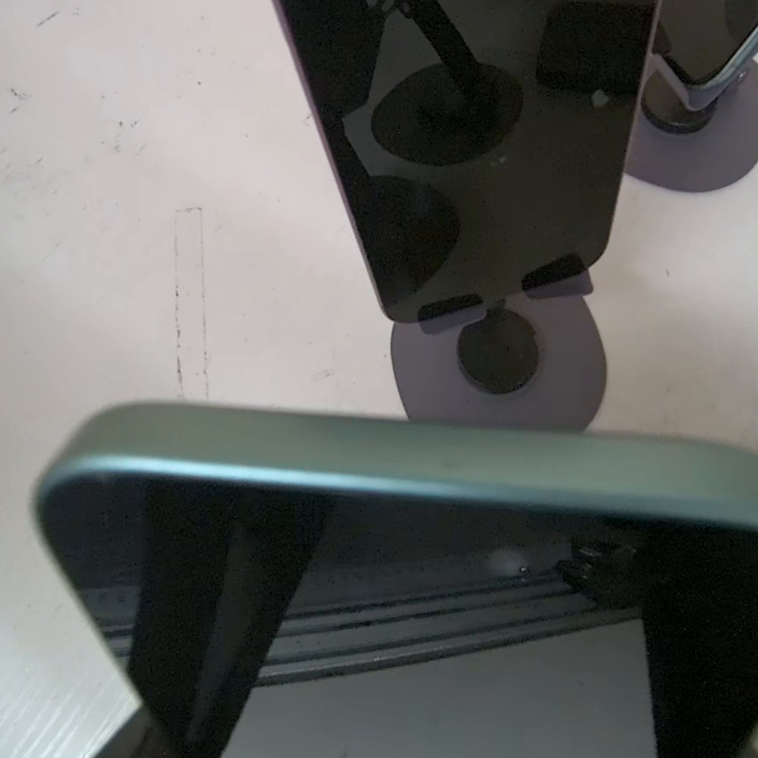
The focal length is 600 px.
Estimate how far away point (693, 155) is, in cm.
26.4
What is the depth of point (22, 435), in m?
0.24
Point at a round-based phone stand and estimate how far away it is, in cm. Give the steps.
Location: (507, 365)
Edge pixels: (392, 360), (605, 363)
Size in the image = √((605 − 392)² + (363 − 360)²) = 213 px
True size ≈ 8.4 cm
Distance from the camera = focal length × true size ÷ size in the image = 600 × 8.4 ÷ 213 = 23.7 cm
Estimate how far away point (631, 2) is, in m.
0.12
